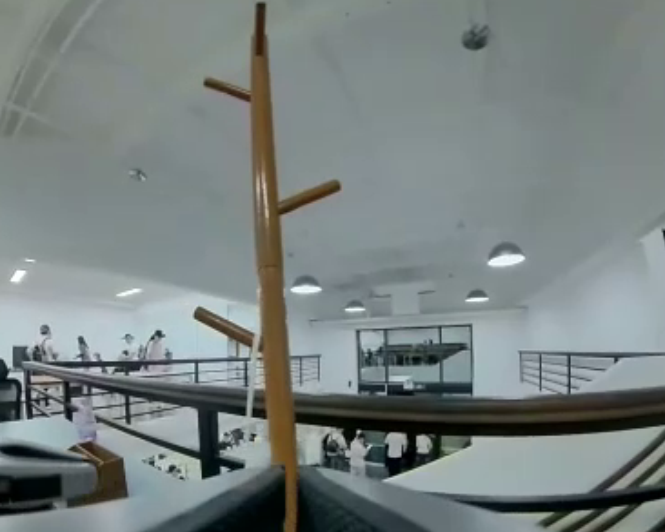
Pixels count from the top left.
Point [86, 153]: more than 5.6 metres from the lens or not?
no

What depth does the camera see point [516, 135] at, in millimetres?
2839

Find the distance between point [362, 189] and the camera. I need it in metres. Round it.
3.85

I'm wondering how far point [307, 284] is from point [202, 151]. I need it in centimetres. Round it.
253

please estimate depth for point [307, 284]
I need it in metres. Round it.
4.54

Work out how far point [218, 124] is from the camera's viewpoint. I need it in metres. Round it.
2.69

